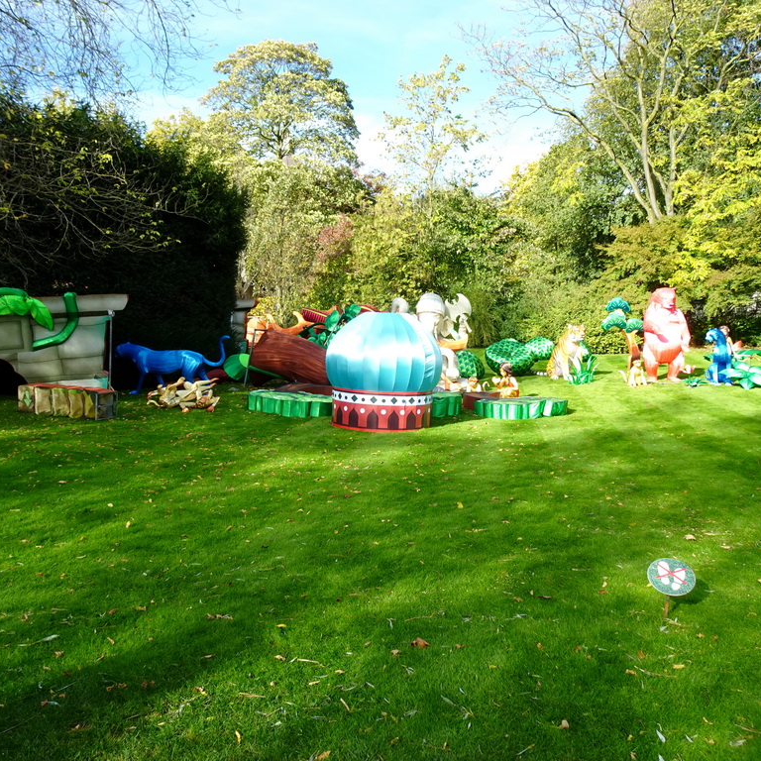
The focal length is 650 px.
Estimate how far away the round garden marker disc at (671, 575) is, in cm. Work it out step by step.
Endpoints: (647, 577), (695, 577)
Physical span: about 29.2 cm
Span in pixels = 695 - 647 = 48 px
Depth = focal length * physical span / span in pixels = 650 * 29.2 / 48 = 395.4 cm
